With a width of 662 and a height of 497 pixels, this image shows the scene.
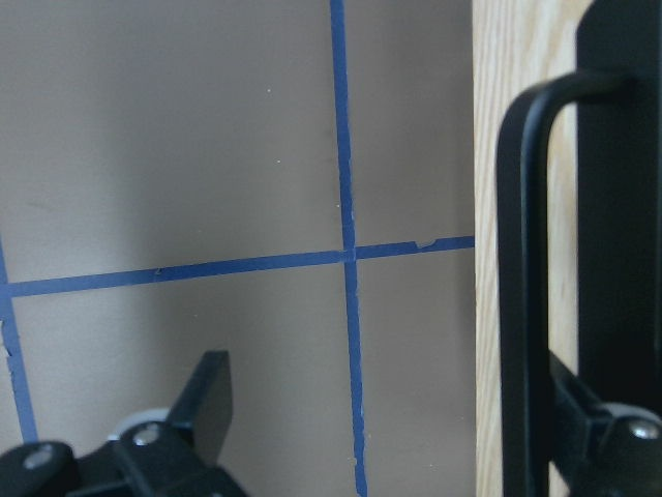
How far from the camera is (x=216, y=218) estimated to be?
1.079ft

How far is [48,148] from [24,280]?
0.086 metres

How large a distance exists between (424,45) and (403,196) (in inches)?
4.17

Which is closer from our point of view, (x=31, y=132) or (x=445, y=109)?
(x=31, y=132)

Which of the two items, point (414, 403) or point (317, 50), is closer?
point (317, 50)

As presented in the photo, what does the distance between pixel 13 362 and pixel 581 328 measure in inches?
13.31

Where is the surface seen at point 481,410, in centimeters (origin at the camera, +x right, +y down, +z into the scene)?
(8.2, 9.4, 27.8)

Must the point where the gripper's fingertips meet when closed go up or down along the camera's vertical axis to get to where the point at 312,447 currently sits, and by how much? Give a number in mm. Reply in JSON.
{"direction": "down", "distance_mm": 117}

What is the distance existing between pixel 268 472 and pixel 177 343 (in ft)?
0.410

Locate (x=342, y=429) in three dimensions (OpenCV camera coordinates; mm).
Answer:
(3, 142, 377)

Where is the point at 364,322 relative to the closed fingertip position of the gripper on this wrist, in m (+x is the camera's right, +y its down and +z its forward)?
(0.007, 0.018, 0.206)

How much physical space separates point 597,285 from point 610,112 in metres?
0.050

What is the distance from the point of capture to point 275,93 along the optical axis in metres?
0.323

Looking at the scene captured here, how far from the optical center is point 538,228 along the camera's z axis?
112mm

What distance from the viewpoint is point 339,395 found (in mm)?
371

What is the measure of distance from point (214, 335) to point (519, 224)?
272 millimetres

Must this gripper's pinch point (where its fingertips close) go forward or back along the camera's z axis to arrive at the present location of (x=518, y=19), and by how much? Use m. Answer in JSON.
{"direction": "forward", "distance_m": 0.037}

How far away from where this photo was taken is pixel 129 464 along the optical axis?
9.1 cm

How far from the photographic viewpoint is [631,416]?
4.19 inches

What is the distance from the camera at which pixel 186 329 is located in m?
0.338

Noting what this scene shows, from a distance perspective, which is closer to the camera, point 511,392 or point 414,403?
point 511,392

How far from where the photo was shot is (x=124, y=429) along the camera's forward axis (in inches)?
13.47

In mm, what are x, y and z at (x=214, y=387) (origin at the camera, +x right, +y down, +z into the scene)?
(-33, 37, 126)

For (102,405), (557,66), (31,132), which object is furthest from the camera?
(102,405)

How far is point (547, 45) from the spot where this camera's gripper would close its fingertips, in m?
0.132

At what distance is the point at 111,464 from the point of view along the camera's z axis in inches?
3.76

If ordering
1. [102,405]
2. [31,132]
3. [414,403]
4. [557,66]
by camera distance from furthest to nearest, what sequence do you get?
[414,403], [102,405], [31,132], [557,66]
